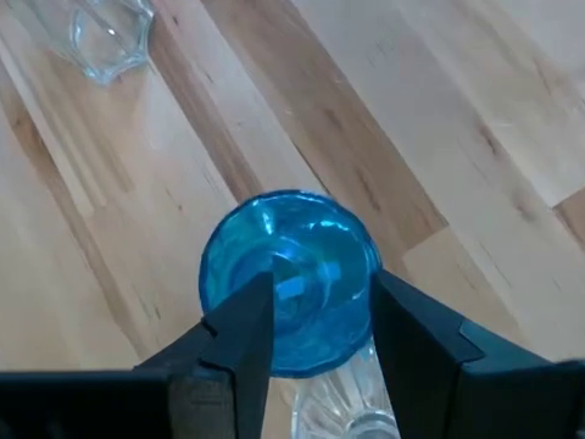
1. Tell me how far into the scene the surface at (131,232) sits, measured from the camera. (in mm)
234 millimeters
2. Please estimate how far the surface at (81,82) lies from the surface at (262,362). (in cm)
24.2 centimeters
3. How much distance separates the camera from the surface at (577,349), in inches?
7.5 inches
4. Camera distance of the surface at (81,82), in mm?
249 millimeters
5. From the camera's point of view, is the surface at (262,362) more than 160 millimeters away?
No
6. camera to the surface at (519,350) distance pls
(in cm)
6.5 centimeters
